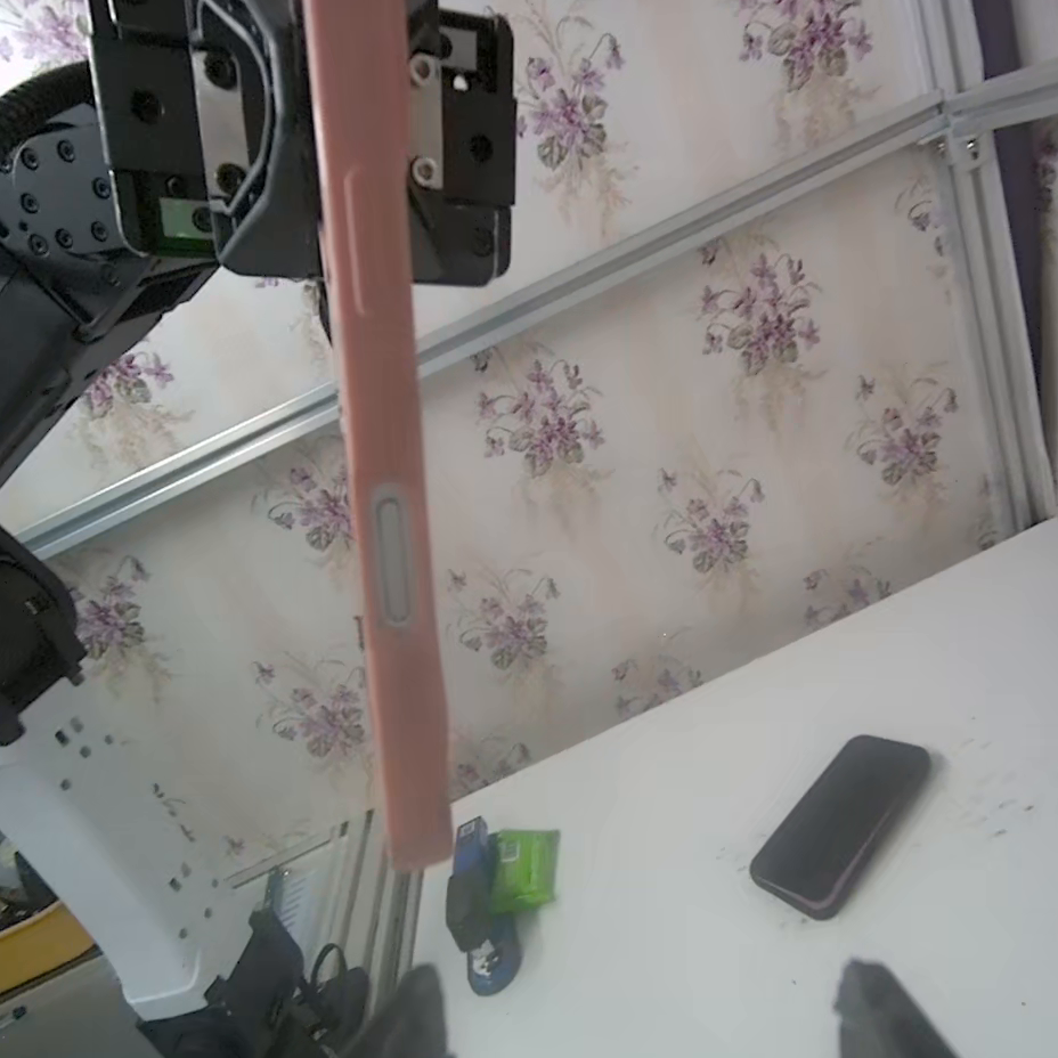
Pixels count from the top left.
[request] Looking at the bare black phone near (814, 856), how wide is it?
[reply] 2.6 in
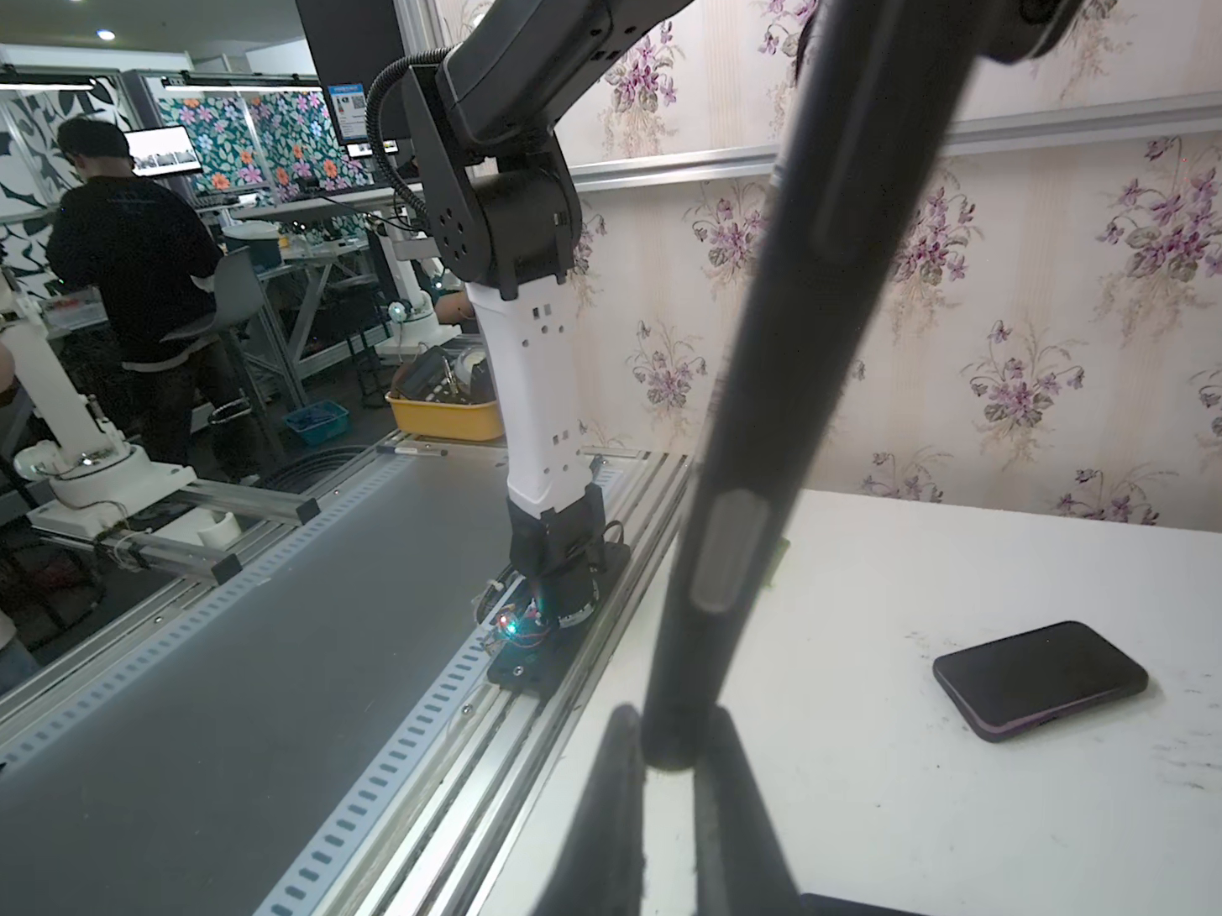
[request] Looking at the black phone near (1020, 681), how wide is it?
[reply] 2.8 in
